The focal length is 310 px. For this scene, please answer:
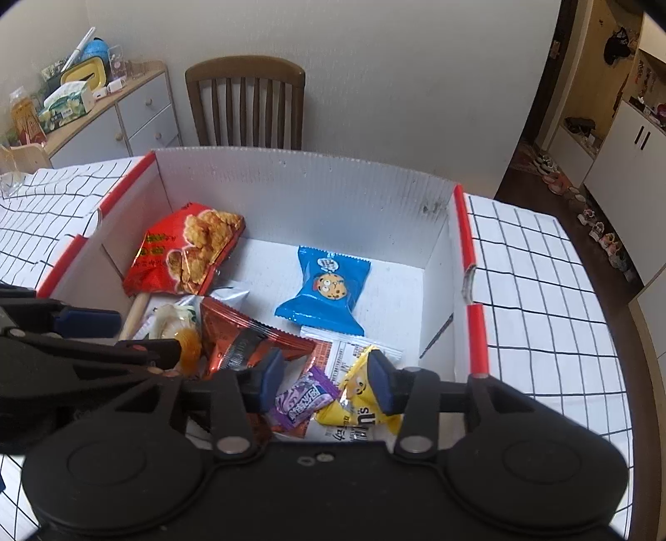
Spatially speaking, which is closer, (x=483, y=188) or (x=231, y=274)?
(x=231, y=274)

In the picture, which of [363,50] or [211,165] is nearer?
[211,165]

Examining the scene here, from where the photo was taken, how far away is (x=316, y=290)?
24.6 centimetres

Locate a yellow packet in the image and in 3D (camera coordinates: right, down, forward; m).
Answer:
(357, 399), at (0.018, 0.067, 0.171)

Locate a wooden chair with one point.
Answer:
(246, 104)

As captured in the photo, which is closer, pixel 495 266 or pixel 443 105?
pixel 495 266

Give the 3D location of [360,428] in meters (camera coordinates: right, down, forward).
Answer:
(0.022, 0.093, 0.183)

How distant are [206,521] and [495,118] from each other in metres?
1.21

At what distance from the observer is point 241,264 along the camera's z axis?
30.0 cm

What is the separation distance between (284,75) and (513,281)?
82.3cm

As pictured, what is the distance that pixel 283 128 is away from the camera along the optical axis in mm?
926

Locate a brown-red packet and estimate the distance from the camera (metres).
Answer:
[246, 337], 0.196 metres

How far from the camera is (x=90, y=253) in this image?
19.1 cm

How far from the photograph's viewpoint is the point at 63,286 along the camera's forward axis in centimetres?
16.5

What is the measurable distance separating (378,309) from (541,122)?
3059 millimetres

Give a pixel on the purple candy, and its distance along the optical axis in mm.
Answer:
(301,401), 188 mm

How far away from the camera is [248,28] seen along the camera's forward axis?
0.70 meters

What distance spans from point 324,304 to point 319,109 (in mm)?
932

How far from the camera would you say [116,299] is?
23.2cm

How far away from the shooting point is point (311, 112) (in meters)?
0.96

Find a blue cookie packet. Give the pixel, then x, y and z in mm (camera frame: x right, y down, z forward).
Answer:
[327,289], at (1, 4, 248)

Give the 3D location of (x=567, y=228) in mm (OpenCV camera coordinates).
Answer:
(1627, -373, 1601)
